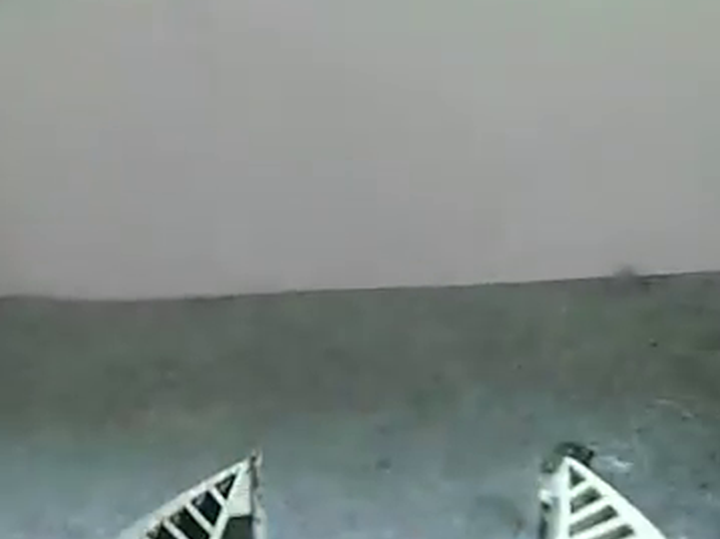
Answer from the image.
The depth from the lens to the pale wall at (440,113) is 0.48 metres.
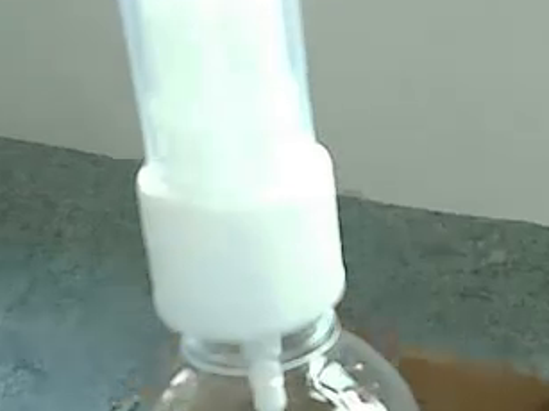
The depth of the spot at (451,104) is 0.43 metres.
